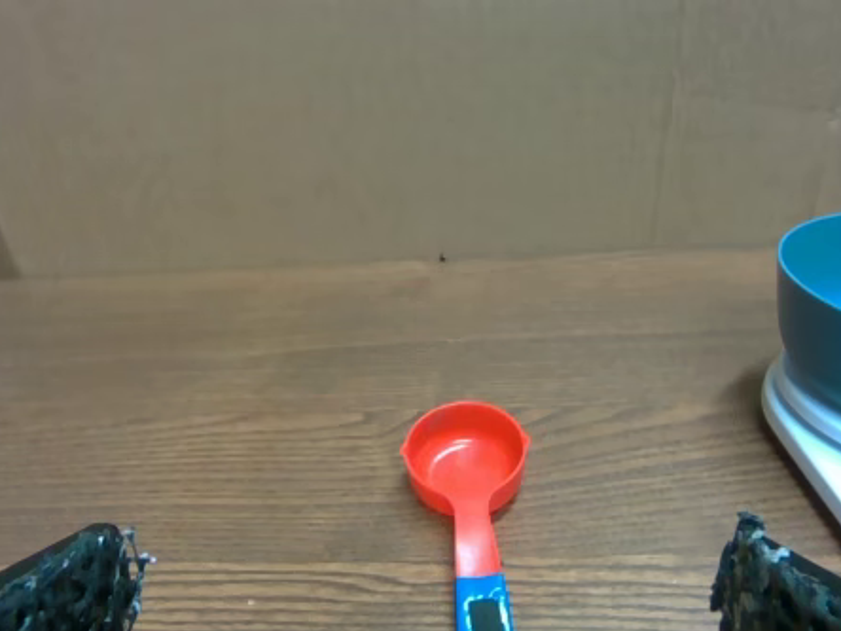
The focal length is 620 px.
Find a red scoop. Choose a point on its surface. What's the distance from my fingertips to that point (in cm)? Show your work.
Where the fingertips would meet: at (426, 560), depth ≈ 9.5 cm
Red scoop: at (465, 444), depth ≈ 34.4 cm
Forward = object depth - fingertip depth = 34.4 - 9.5 = 24.9 cm
Right of the fingertips ≈ 1.9 cm
Down from the fingertips ≈ 2.3 cm
Total distance = sqrt(forward^2 + right^2 + down^2) = sqrt(24.9^2 + 1.9^2 + 2.3^2) = 25.1 cm
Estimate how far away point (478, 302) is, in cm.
52.7
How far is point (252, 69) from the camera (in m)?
0.54
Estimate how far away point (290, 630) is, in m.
0.27
